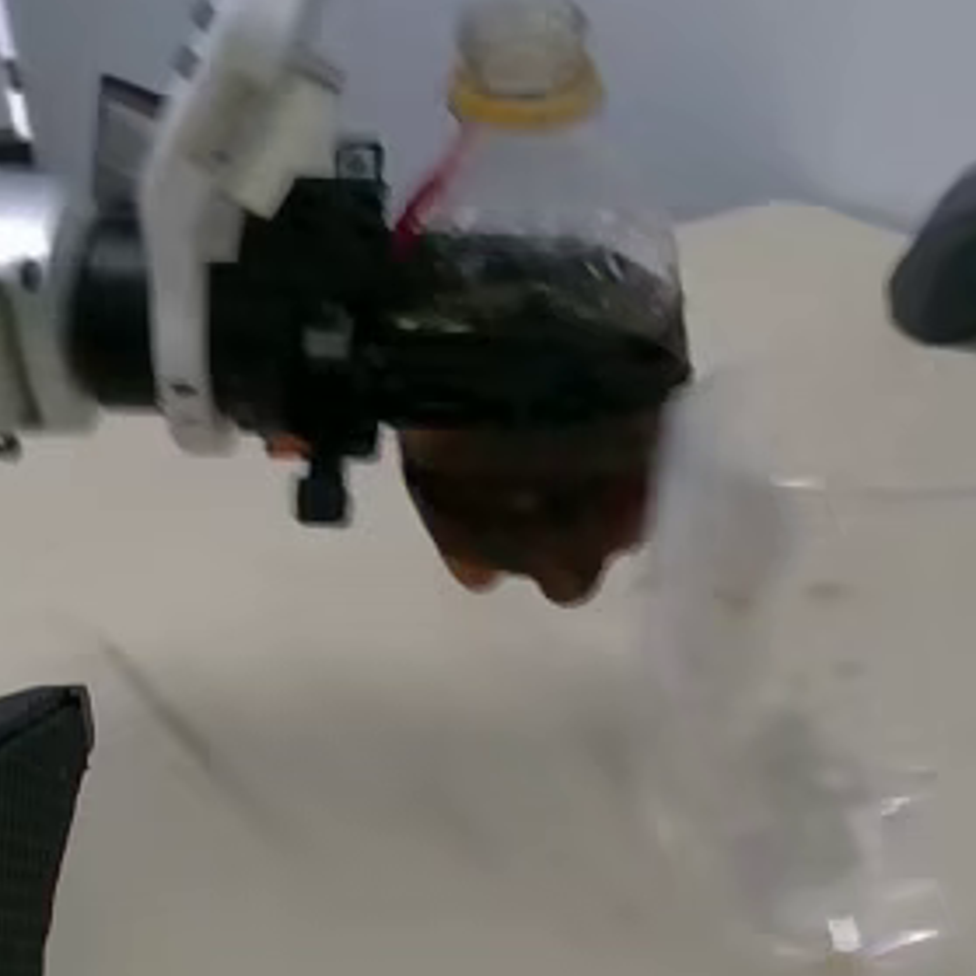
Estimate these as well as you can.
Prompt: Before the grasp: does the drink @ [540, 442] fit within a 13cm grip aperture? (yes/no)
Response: yes

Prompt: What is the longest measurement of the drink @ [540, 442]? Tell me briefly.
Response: My estimate is 12.7cm.

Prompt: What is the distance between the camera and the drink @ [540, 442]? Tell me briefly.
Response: 30.9cm or so.

